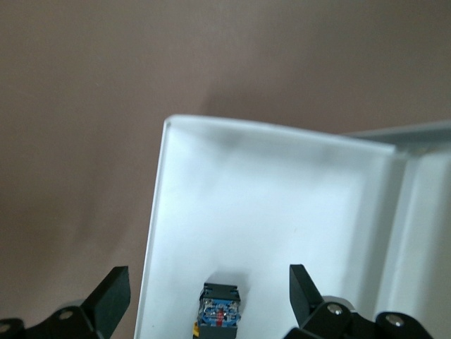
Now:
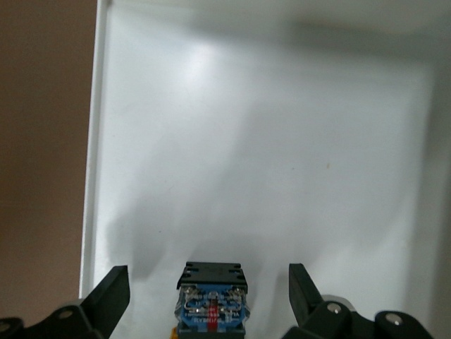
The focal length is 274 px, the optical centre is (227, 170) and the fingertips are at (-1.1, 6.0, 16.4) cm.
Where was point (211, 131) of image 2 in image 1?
[225, 205]
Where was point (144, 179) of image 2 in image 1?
[182, 231]
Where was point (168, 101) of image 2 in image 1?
[200, 185]
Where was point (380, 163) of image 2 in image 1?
[328, 229]
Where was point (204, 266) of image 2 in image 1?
[215, 287]
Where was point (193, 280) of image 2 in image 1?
[210, 296]
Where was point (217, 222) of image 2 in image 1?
[225, 260]
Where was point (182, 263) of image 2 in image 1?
[202, 283]
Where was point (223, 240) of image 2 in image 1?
[227, 271]
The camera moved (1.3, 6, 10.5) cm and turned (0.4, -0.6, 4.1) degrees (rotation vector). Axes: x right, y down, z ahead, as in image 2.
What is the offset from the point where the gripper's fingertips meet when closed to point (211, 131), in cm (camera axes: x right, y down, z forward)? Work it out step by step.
Same point in image 1: (225, 205)
Lens distortion: small
With the camera's turn undone = (225, 205) rotated by (-0.4, 0.6, -4.1) degrees = (230, 207)
Disparity in y = 207 - 131 = 76 px
Pixels from centre = 207 - 170 = 37 px
Depth = (focal length · move down - pixels from centre · move ahead) / disparity = (274 · 6 - 37 · 10.5) / 76 = (1644 - 388.5) / 76 = 1255.5 / 76 = 16.5 cm
Right of the camera = (x - centre x) · depth / focal length = (211 - 227) · 16.5 / 274 = -1.0 cm
Down from the camera = (y - centre y) · depth / focal length = (131 - 170) · 16.5 / 274 = -2.3 cm
From the fingertips = (right, down, depth) - fingertips = (-1.0, -2.3, 16.5) - (-1.1, 6.0, 16.4) = (0.1, -8.3, 0.1) cm
Would the fingertips close on that exact spot? no
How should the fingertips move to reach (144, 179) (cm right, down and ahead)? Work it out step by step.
Same point in image 1: (182, 231)
Lens distortion: small
With the camera's turn undone = (182, 231) rotated by (-0.4, 0.6, -4.1) degrees = (189, 236)
Disparity in y = 236 - 179 = 57 px
Pixels from centre = 236 - 170 = 66 px
Depth = (focal length · move down - pixels from centre · move ahead) / disparity = (274 · 6 - 66 · 10.5) / 57 = (1644 - 693) / 57 = 951 / 57 = 16.7 cm
Right of the camera = (x - centre x) · depth / focal length = (144 - 227) · 16.7 / 274 = -5.1 cm
Down from the camera = (y - centre y) · depth / focal length = (179 - 170) · 16.7 / 274 = 0.5 cm
From the fingertips = (right, down, depth) - fingertips = (-5.1, 0.5, 16.7) - (-1.1, 6.0, 16.4) = (-4.0, -5.5, 0.3) cm
Would the fingertips close on that exact spot? no
